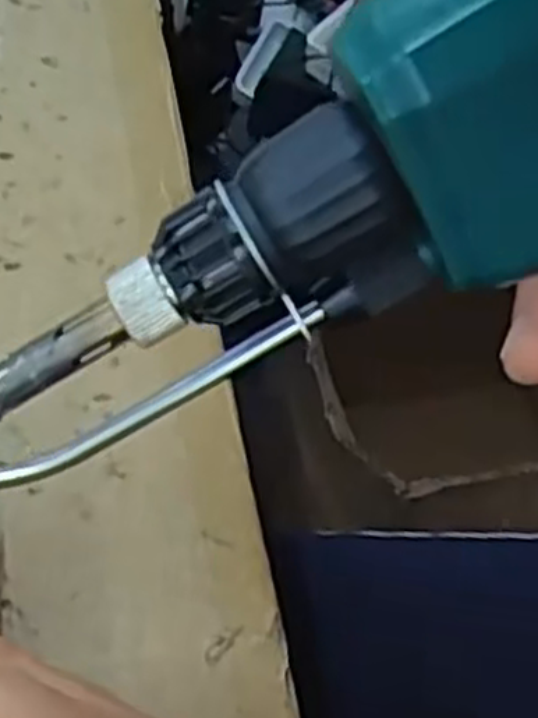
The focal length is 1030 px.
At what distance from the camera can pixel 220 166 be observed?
2.195 ft

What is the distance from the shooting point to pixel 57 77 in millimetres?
284

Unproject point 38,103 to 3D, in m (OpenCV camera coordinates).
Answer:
(-0.062, -0.069, 0.278)

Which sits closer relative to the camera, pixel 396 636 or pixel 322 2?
pixel 396 636

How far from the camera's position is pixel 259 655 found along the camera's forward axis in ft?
0.667

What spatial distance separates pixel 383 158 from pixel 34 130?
0.498ft

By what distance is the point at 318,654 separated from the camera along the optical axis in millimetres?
411

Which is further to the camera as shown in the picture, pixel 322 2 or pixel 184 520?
pixel 322 2

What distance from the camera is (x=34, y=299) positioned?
244mm

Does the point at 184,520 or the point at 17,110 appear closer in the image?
the point at 184,520

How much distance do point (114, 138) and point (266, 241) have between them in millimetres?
134

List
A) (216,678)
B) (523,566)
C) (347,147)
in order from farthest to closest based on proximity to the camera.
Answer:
(523,566) > (216,678) > (347,147)

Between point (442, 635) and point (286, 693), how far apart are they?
21.9 centimetres

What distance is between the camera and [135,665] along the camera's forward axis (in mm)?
198

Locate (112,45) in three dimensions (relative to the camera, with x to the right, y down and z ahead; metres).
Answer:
(-0.045, -0.089, 0.294)

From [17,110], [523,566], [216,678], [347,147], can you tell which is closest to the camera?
[347,147]

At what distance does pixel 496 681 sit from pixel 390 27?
320 millimetres

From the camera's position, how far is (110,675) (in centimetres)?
19.6

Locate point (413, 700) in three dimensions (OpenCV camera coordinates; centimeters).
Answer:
(5.7, 13.6, 41.0)

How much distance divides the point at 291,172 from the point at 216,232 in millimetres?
14

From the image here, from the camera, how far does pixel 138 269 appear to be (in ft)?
0.519

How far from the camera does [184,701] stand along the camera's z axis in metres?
0.195

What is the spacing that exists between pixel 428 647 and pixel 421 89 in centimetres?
30.8
